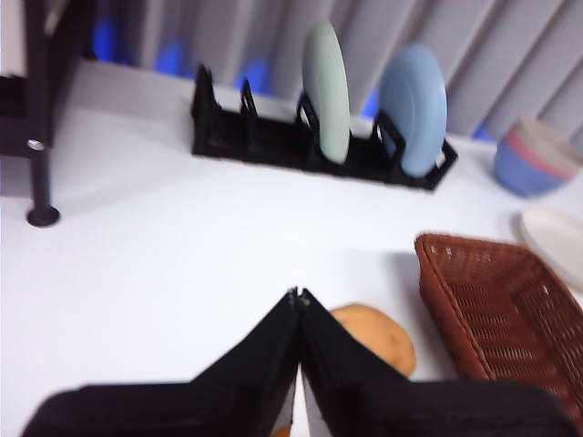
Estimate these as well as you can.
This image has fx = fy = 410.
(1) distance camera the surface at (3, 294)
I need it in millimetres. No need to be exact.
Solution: I'd estimate 333 millimetres.
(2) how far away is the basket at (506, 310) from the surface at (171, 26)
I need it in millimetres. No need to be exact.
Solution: Estimated: 625 millimetres.
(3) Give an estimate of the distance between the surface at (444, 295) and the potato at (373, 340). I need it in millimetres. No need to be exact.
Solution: Looks like 105 millimetres.
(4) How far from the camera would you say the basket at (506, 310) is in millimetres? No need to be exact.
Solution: Depth: 482 millimetres.
